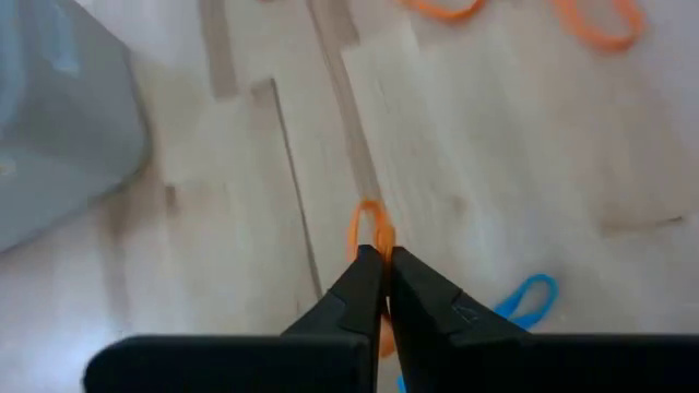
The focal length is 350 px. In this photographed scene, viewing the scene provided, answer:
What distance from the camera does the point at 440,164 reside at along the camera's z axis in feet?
0.588

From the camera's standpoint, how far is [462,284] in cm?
16.5

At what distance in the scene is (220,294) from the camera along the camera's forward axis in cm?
19.5

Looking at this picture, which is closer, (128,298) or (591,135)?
(591,135)

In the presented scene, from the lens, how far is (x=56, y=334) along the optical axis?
0.218m

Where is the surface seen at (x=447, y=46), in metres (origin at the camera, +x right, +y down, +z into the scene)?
(0.052, -0.084, 0.192)

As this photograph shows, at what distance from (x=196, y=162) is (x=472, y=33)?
0.581 ft

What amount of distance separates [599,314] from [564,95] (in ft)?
0.335

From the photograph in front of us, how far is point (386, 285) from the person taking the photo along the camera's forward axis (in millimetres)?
90

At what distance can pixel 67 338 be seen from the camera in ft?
0.707

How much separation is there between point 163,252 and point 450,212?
16.7cm

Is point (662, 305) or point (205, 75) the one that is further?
point (205, 75)

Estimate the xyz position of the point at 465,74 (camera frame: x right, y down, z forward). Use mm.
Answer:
(60, -66, 186)

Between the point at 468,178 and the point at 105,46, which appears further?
the point at 105,46

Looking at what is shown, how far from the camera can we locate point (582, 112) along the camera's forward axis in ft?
0.549

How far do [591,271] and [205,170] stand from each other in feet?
0.685

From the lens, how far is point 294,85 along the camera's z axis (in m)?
0.212

